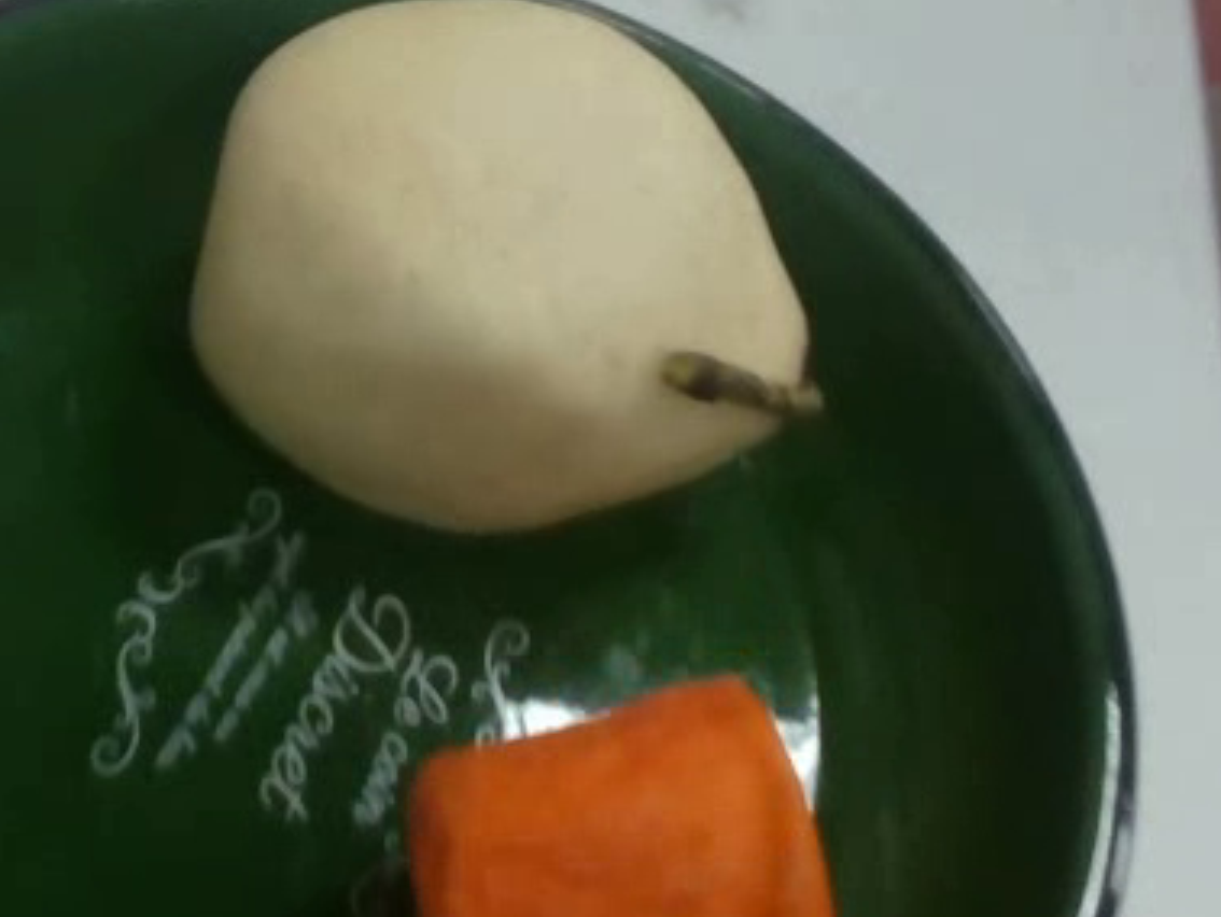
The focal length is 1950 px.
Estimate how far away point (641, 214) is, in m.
0.264
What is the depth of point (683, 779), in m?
0.240
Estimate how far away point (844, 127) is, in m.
0.349
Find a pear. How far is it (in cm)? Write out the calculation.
Pixel: (499, 301)
Edges: (204, 371), (735, 159)
Span in the image = √((735 − 204)² + (371 − 159)²) = 572 px
Real span ≈ 8.1 cm
Depth = focal length × real span ÷ span in the image = 1950 × 8.1 ÷ 572 = 27.6 cm
